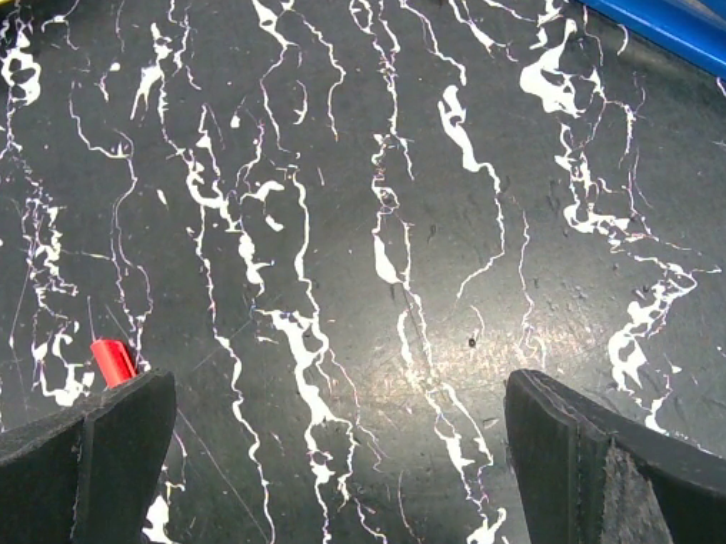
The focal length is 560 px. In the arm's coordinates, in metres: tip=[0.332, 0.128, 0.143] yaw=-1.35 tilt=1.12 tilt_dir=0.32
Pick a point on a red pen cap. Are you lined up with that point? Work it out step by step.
Red pen cap: at (109, 353)
Spot straight below the gripper: (396, 410)
Offset right in the picture ≈ -0.147 m
Offset up in the picture ≈ 0.030 m
Picture right, in the arm's axes = (cos(yaw), sin(yaw)) = (cos(-1.35), sin(-1.35)) = (0.219, -0.976)
Picture up, in the arm's axes = (-sin(yaw), cos(yaw)) = (0.976, 0.219)
Move = offset right × picture right + offset up × picture up = -0.147 × (0.219, -0.976) + 0.030 × (0.976, 0.219) = (-0.003, 0.150) m
New position = tip + move = (0.332, 0.128) + (-0.003, 0.150) = (0.329, 0.278) m
Length of the move = √((-0.003)² + 0.150²) = 0.150 m
Lined up (within 0.02 m)? 0.150 ≥ 0.02, so no
